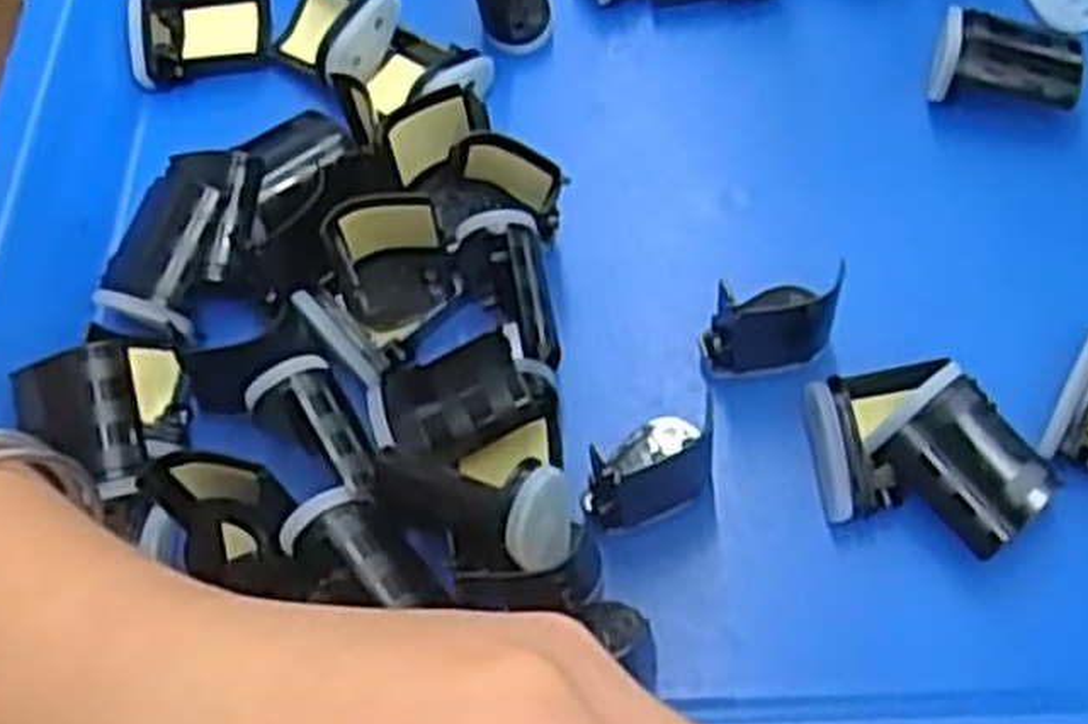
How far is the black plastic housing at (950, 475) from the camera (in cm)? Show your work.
Endpoints: (906, 401), (1020, 534)
Real size ≈ 4.4 cm
Size in the image = √((1020 − 906)² + (534 − 401)²) = 175 px
Focal length ≈ 1200 px
Depth = focal length × real size ÷ size in the image = 1200 × 4.4 ÷ 175 = 30.2 cm
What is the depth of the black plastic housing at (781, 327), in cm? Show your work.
Endpoints: (702, 335), (835, 312)
Real size ≈ 3.7 cm
Size in the image = √((835 − 702)² + (335 − 312)²) = 135 px
Depth = focal length × real size ÷ size in the image = 1200 × 3.7 ÷ 135 = 32.9 cm
